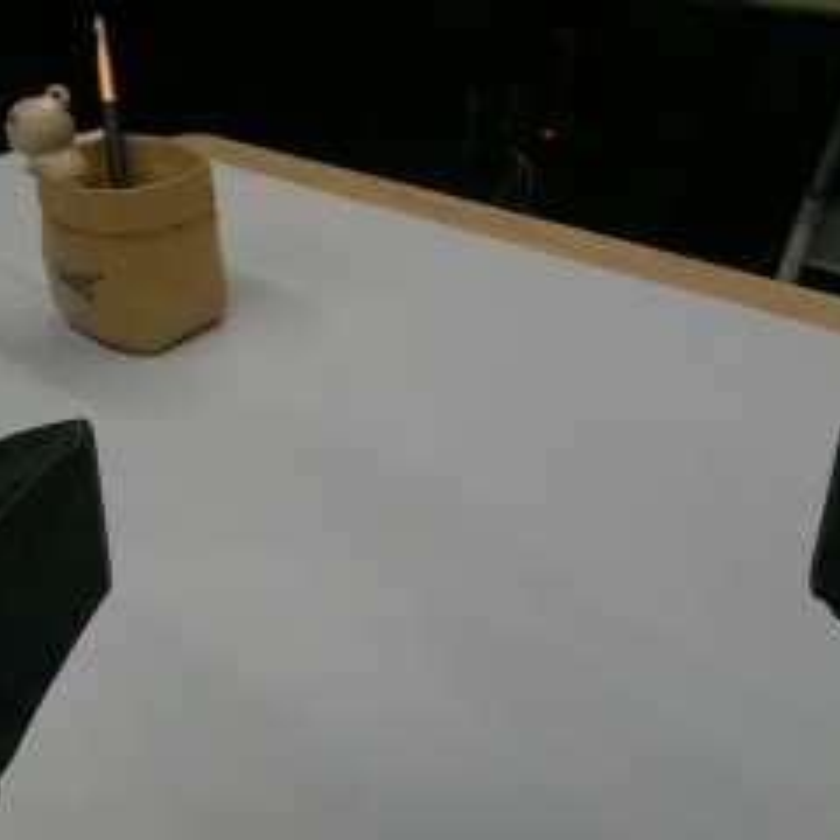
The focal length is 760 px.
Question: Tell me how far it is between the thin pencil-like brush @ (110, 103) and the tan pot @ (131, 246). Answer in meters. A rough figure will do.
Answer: 0.08m

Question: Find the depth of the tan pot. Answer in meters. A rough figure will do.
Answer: 0.31m

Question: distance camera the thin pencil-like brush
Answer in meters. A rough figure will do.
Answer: 0.35m

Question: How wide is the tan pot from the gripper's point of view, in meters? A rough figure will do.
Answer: 0.08m

